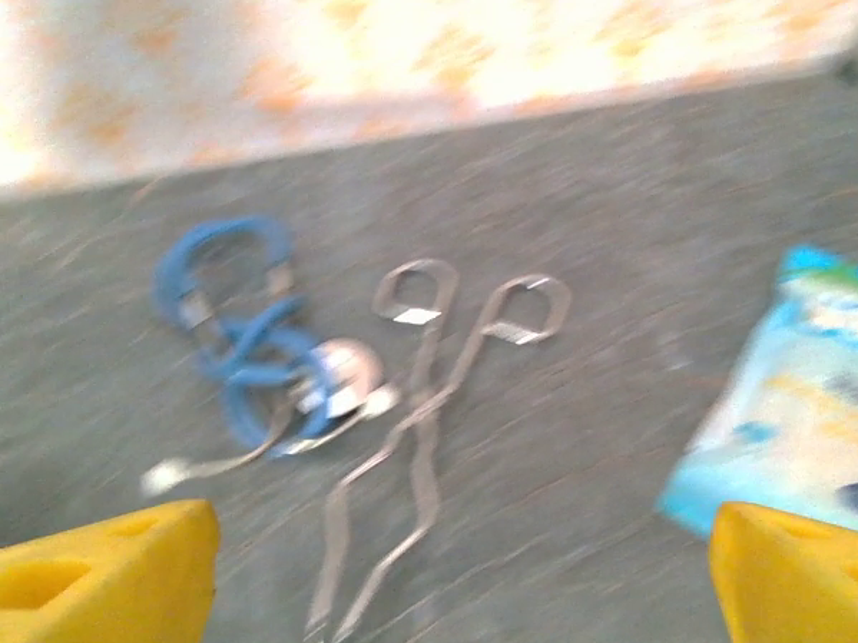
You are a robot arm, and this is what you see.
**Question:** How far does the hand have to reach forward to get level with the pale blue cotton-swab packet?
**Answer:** 129mm.

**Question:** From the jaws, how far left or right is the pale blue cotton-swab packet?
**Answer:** Right 151mm.

